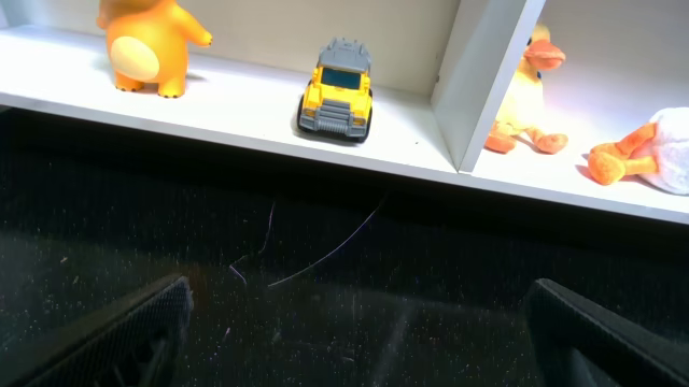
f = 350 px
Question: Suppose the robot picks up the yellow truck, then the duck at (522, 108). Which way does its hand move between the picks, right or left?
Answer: right

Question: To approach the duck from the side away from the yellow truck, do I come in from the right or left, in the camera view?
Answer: right

